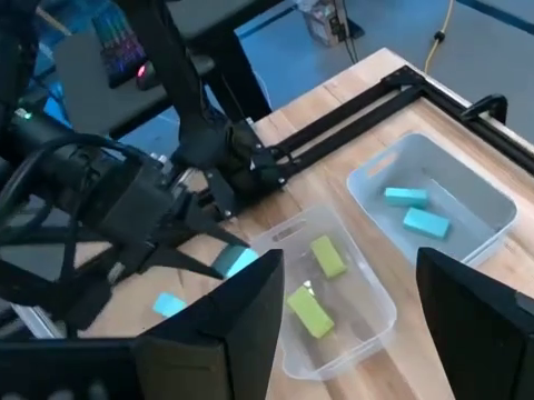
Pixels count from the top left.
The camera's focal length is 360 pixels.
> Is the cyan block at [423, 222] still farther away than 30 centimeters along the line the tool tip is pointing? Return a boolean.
true
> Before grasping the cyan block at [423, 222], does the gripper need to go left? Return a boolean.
false
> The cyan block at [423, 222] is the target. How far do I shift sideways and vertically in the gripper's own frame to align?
right: 13.3 centimeters, down: 15.4 centimeters
